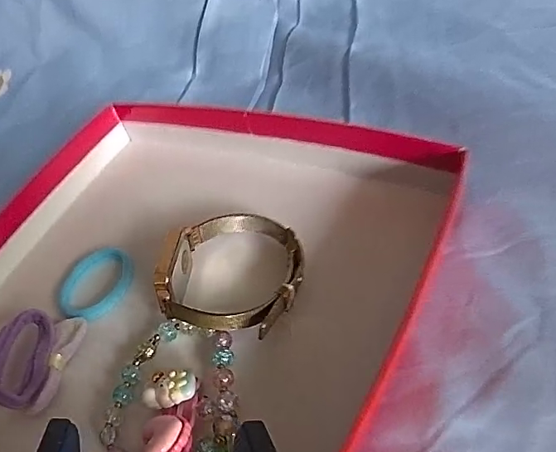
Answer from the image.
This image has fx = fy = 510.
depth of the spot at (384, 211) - 22 centimeters
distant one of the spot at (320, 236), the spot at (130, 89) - The spot at (130, 89)
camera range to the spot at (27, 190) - 26 centimeters
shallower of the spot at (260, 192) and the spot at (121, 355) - The spot at (121, 355)
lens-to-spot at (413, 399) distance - 16 centimeters
